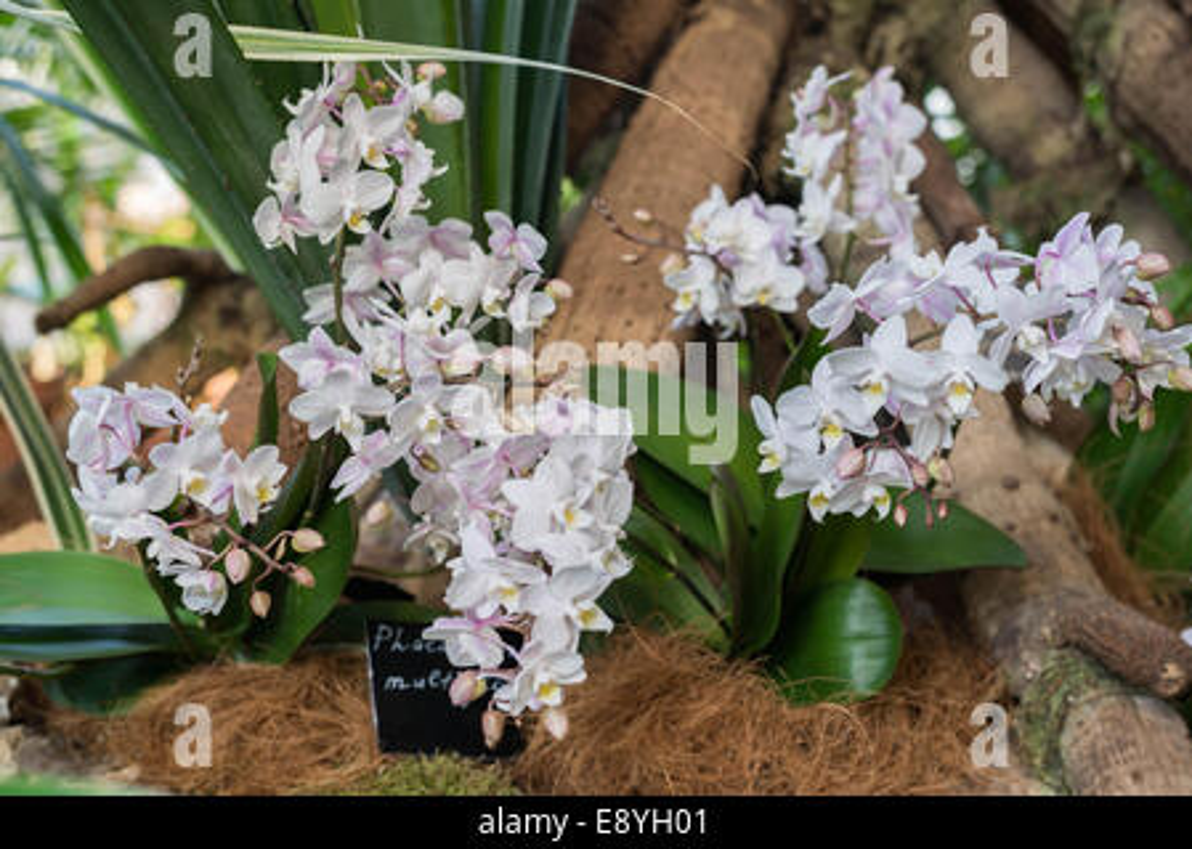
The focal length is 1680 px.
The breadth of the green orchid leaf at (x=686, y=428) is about 2.1 inches.
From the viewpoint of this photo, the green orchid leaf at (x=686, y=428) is 39.3 inches away.
